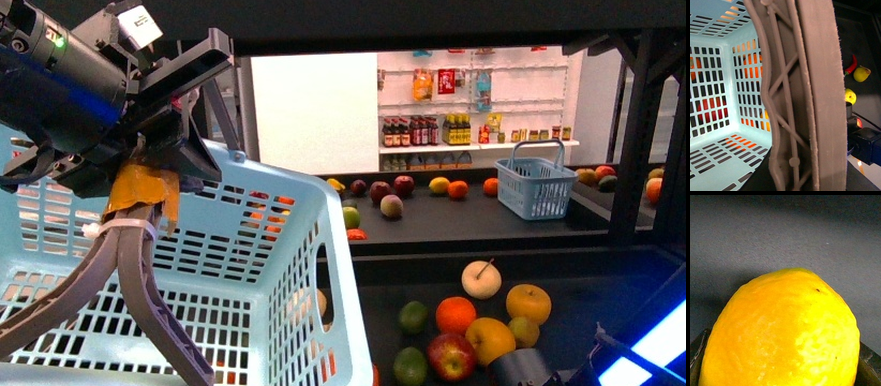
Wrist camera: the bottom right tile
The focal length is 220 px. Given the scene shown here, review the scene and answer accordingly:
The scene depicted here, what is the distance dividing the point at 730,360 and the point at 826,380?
0.028 metres

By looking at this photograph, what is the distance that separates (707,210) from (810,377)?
0.092m

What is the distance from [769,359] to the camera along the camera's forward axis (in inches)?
2.44

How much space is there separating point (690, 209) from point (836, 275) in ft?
0.273

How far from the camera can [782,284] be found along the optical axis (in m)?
0.072

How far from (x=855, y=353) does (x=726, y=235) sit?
3.15 inches

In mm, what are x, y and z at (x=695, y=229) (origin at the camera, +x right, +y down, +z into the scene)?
(-46, -31, 107)

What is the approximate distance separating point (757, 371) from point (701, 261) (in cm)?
7.0

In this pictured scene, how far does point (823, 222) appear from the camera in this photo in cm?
11.7

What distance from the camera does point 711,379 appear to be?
0.218 feet

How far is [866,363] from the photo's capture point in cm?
8.2

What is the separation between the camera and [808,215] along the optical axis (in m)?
0.116

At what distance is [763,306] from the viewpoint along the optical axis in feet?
0.219

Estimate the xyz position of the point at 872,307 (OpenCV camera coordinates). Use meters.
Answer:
(0.046, 0.009, 0.124)

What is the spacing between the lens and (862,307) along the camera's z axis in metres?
0.124

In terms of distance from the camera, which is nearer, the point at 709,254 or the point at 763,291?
the point at 763,291

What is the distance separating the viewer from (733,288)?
0.112 m

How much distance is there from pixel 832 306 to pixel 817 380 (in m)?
0.024

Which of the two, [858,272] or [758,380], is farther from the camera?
[858,272]

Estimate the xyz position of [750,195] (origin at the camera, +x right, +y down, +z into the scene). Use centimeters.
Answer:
(-1.8, -4.9, 11.0)

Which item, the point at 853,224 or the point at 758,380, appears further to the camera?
the point at 853,224
